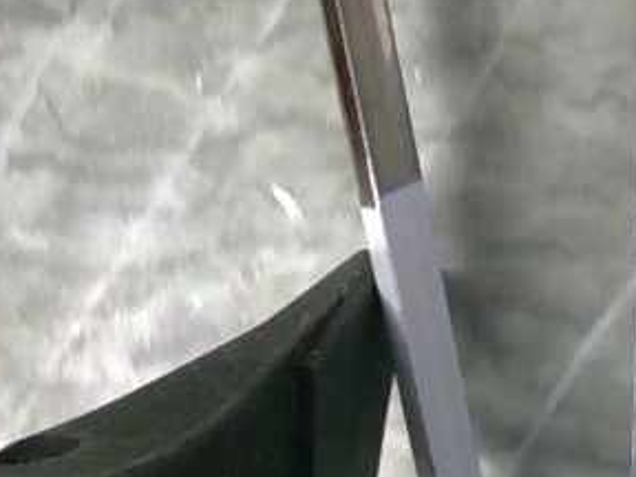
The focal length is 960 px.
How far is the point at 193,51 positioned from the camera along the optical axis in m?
0.17

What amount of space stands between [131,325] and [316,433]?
8.1 centimetres

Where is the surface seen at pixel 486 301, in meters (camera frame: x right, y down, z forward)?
(0.028, 0.010, 0.158)

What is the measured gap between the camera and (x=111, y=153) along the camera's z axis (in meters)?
0.18

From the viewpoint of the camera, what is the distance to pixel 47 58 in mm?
177

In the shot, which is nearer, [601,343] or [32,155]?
[601,343]

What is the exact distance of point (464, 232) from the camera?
15.7 centimetres

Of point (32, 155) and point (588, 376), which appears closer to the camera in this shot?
point (588, 376)

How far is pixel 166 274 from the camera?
0.18 m

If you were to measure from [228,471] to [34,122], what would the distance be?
11.2 cm

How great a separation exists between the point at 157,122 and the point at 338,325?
67mm

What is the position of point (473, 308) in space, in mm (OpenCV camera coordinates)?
(26, 12, 159)

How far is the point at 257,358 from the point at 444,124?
62 millimetres

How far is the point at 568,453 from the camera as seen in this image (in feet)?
0.52

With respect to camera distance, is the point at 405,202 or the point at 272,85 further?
the point at 272,85

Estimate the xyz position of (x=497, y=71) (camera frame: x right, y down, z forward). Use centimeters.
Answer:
(2.8, -2.6, 15.0)

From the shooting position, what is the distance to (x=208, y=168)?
171mm

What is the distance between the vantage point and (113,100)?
0.572 feet

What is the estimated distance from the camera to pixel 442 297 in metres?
0.14

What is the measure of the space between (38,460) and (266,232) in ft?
0.29

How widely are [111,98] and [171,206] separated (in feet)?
0.07
